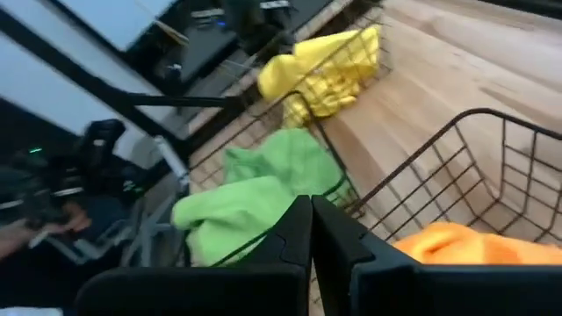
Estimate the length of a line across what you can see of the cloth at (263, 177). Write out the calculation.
Actual size: about 24.6 cm
Opposite edges: (184, 229), (318, 143)
Apparent size = sqrt((318 - 184)^2 + (229 - 143)^2) = 159 px
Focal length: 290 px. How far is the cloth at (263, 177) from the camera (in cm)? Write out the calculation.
Distance from the camera = focal length * actual size / apparent size = 290 * 24.6 / 159 = 44.9 cm
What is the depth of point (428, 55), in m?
0.512
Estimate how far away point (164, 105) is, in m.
0.737
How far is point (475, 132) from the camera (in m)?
0.386
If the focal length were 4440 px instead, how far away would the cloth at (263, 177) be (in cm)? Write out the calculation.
Distance from the camera = focal length * actual size / apparent size = 4440 * 24.6 / 159 = 686.9 cm
